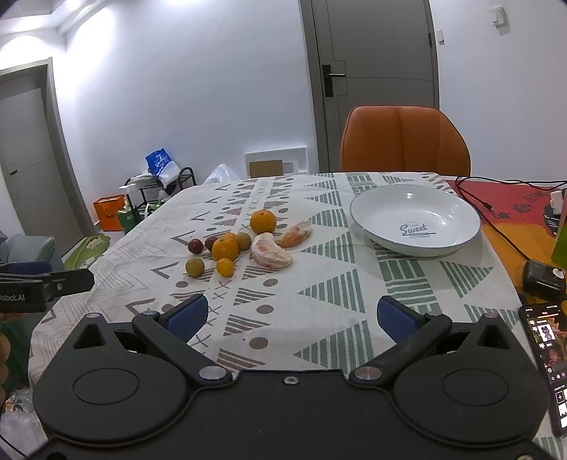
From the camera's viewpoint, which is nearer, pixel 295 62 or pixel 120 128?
pixel 295 62

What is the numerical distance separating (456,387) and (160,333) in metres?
0.083

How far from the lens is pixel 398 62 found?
136.5cm

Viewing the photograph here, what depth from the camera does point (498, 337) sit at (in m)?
0.062

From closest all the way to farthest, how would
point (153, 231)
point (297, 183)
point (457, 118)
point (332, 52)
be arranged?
1. point (153, 231)
2. point (297, 183)
3. point (457, 118)
4. point (332, 52)

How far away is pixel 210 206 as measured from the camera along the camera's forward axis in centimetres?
55.7

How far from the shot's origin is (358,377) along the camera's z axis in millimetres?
55

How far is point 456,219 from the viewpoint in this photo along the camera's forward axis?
361mm

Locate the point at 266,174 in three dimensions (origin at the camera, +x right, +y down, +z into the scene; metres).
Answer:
(-0.180, -0.427, 1.859)

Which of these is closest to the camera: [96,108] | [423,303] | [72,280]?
[72,280]

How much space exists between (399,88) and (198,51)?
1.428 metres

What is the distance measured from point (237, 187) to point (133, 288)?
1.254 ft

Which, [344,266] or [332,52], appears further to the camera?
[332,52]

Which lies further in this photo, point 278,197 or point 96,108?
point 96,108

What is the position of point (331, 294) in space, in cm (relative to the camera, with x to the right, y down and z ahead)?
(4.5, 6.8, 29.2)

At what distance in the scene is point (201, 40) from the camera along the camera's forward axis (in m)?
1.436

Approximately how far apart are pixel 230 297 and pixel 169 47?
206.5cm

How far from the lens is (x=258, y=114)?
169.7cm

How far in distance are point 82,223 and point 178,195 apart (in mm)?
2402

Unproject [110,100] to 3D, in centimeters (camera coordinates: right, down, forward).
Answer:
(-160.0, -118.0, 170.3)

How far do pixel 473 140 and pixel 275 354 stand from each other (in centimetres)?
144.8

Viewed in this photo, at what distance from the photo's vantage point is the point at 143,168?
2005mm

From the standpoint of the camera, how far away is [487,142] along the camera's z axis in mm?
959
